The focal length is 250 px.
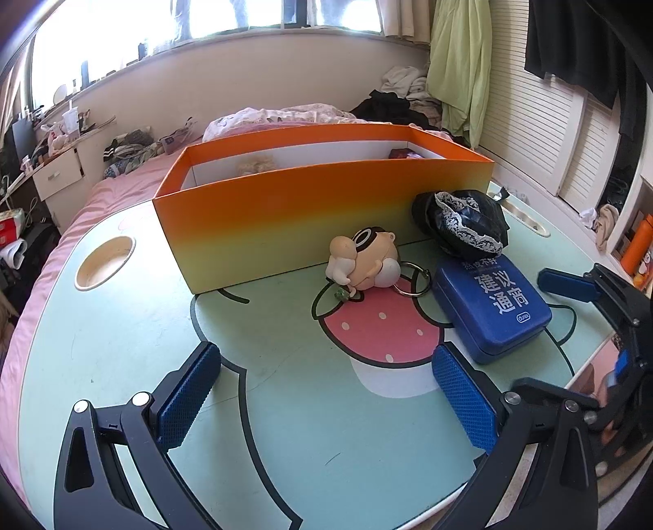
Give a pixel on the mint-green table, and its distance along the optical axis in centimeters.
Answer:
(286,408), 8.6 centimeters

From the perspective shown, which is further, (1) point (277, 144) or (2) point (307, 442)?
(1) point (277, 144)

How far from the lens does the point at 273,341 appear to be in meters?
0.107

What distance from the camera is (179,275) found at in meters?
0.139

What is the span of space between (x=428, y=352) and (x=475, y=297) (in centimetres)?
3.2

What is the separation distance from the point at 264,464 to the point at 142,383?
0.066m

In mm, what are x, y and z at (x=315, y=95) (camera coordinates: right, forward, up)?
(-16, 873, 779)

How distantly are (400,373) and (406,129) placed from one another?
8.62 inches

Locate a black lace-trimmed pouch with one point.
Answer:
[461, 222]

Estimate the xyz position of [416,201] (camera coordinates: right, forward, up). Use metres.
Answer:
(0.053, 0.127, 0.042)

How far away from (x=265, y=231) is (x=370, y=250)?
4.9 cm

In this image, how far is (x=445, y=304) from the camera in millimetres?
111

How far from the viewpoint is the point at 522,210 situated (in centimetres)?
20.3

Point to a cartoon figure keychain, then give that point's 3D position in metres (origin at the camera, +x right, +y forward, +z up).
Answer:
(365, 259), at (0.021, 0.112, 0.009)

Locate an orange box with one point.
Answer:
[327, 204]

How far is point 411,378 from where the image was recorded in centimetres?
9.3

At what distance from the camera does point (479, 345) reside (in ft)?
0.287

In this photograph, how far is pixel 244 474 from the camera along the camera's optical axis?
2.60 inches

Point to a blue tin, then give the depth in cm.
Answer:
(490,302), 9.4 cm

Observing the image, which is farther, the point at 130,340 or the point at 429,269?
the point at 429,269

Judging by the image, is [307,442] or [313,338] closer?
[307,442]

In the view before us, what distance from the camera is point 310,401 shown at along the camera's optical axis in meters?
0.088
